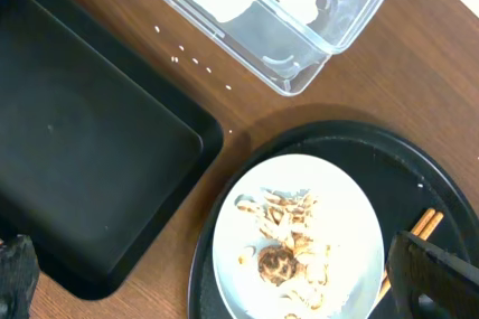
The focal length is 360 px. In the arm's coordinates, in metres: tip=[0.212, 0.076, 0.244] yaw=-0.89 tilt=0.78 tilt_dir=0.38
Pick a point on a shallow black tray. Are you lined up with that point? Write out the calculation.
Shallow black tray: at (25, 135)
Spot straight below the gripper: (134, 234)
Gap right in the image ≈ -0.102 m
Gap up in the image ≈ 0.084 m
Image right, in the arm's axes = (cos(yaw), sin(yaw)) = (cos(-0.89), sin(-0.89)) = (0.629, -0.777)
Image up, in the arm's axes = (-sin(yaw), cos(yaw)) = (0.777, 0.629)
Move = gap right × image right + gap up × image up = -0.102 × (0.629, -0.777) + 0.084 × (0.777, 0.629) = (0.001, 0.132) m
New position = tip + move = (0.212, 0.076) + (0.001, 0.132) = (0.213, 0.208) m
Distance to move = √(0.001² + 0.132²) = 0.132 m
Lined up (within 0.02 m)? 0.132 ≥ 0.02, so no
